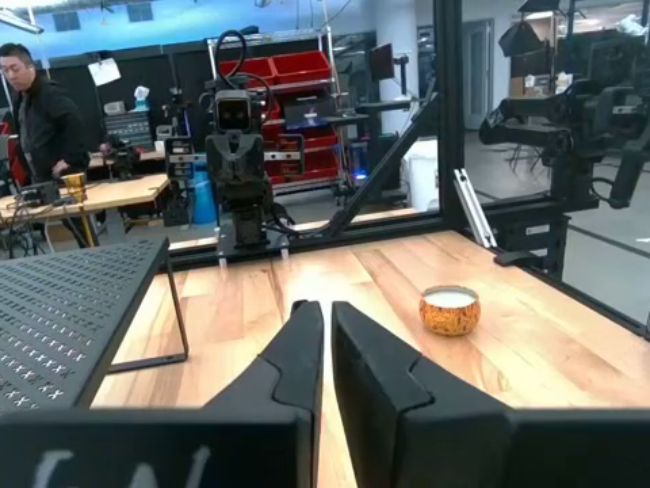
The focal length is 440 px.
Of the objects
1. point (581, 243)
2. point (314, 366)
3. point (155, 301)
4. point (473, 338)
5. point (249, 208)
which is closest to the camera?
point (314, 366)

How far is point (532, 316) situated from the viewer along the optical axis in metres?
0.50

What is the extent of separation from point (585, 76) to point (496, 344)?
53.6 centimetres

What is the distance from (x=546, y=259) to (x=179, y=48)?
407.8 cm

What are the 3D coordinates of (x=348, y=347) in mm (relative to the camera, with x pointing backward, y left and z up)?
(-85, -4, -20)

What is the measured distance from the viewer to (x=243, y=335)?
0.51 metres

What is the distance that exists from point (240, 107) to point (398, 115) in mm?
3271

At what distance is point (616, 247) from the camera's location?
8.447ft

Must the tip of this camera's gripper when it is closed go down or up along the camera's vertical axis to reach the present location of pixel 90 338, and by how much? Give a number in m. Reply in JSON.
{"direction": "down", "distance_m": 0.034}

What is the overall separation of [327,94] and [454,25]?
3734mm

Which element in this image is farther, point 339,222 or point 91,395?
point 339,222

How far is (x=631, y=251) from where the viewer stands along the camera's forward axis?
8.234ft

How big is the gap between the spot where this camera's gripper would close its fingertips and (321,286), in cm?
51.2

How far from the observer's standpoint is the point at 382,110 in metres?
3.56

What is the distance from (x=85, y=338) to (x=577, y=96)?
2.655 feet

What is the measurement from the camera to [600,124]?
692 millimetres

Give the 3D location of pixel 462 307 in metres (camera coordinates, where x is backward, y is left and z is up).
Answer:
(-0.458, -0.138, -0.064)

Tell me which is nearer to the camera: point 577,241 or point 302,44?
point 577,241

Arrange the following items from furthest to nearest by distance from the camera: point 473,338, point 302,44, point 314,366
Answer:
point 302,44 > point 473,338 > point 314,366

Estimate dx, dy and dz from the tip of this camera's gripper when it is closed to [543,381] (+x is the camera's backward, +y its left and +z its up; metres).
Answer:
(-0.279, -0.185, -0.098)

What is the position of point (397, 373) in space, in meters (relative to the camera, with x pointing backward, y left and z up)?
(-0.070, -0.011, -0.020)

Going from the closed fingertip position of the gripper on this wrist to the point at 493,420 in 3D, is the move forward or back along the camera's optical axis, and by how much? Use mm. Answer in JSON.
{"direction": "back", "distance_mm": 70}

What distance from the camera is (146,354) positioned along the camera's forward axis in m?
0.48

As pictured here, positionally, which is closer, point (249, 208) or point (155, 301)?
point (155, 301)

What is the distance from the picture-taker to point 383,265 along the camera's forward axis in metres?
0.68

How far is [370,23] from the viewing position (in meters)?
4.04

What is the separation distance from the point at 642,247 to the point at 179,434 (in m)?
3.05
